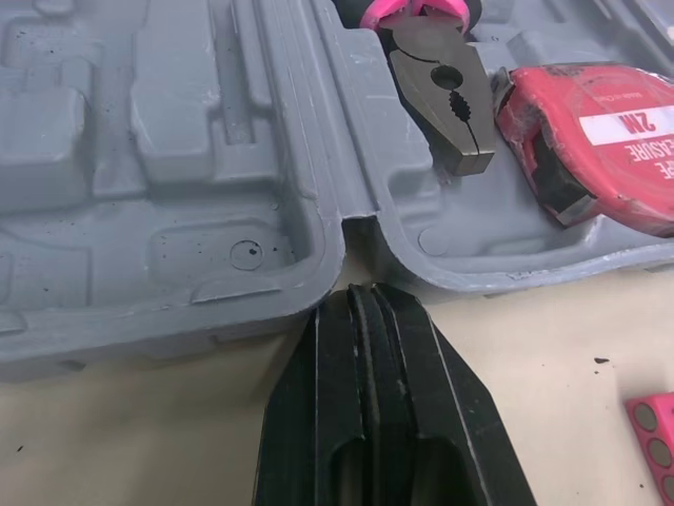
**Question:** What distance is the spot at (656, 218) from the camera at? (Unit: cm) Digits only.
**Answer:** 10.6

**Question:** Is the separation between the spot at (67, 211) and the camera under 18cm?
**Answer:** Yes.

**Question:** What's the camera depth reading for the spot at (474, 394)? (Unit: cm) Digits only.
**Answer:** 6.4

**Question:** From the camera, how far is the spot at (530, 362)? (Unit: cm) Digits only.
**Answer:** 9.8

